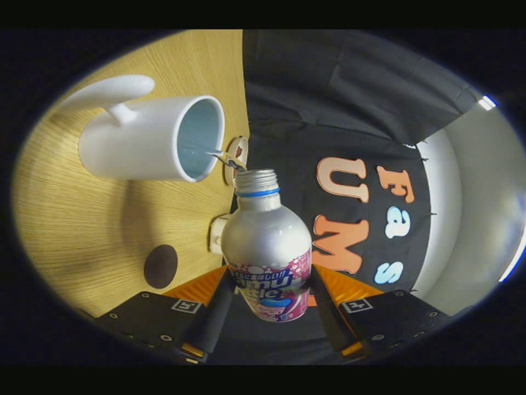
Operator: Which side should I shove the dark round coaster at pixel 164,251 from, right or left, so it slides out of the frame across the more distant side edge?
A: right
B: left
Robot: B
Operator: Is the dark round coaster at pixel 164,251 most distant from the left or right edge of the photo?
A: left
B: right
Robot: B
